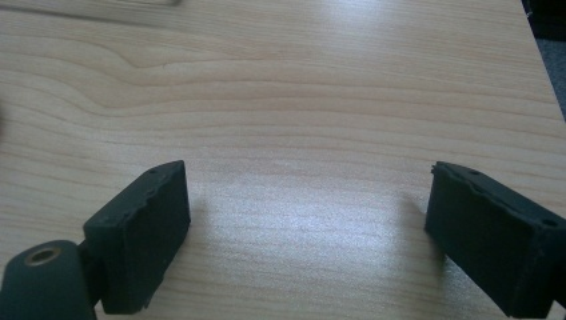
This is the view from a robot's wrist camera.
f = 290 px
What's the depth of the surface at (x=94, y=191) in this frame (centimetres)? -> 10.8 cm
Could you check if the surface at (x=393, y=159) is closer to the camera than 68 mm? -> no
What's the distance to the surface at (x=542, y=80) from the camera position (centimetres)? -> 13.6 cm
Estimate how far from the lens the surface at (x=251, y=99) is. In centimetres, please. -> 12.9 cm
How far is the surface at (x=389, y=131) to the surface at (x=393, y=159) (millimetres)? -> 13 mm
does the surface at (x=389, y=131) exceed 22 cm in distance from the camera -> no
